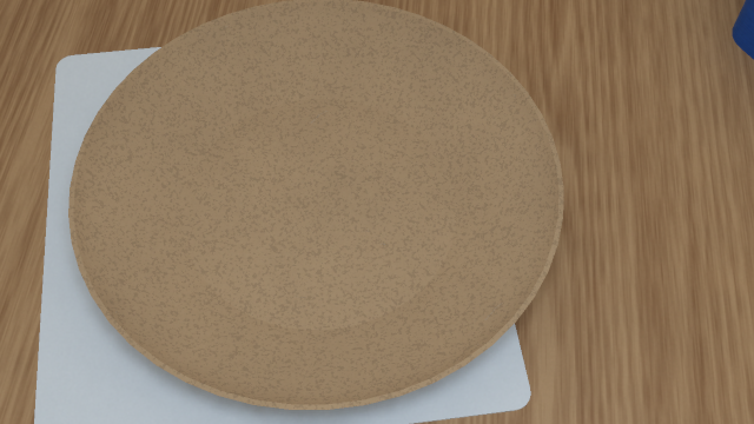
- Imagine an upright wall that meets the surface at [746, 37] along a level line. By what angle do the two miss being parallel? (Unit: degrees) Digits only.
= 0
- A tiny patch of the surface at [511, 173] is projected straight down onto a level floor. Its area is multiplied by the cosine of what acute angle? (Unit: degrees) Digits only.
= 28
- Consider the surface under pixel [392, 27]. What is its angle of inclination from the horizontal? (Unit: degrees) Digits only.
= 37
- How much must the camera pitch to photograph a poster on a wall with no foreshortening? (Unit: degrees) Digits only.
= 58
